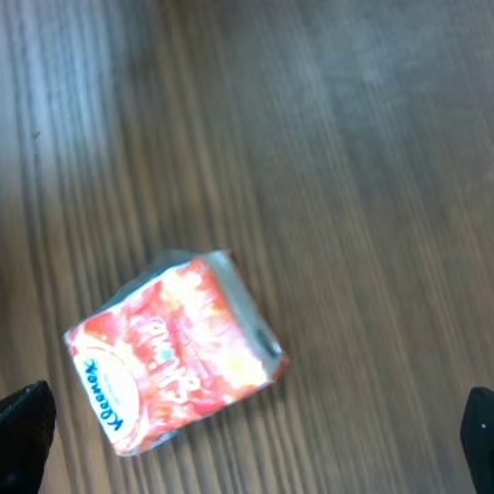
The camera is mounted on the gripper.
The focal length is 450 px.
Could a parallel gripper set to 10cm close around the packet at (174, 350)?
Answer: yes
